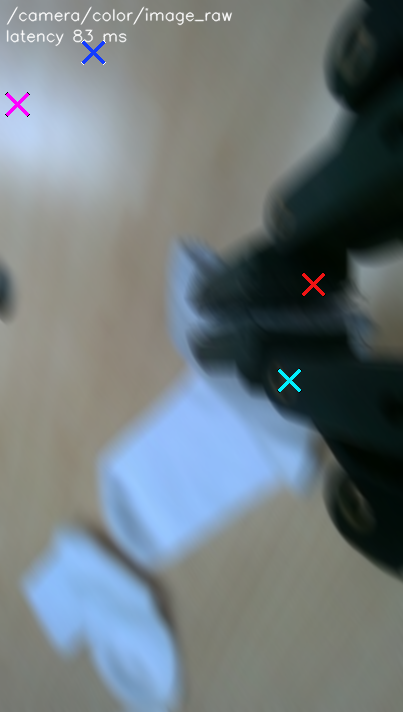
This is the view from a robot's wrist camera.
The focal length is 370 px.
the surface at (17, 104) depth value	27.8cm
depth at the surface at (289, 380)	6.8cm
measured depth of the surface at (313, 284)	7.5cm
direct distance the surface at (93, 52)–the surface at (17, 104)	8.1cm
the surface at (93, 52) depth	23.9cm
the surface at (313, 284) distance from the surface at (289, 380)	2.2cm
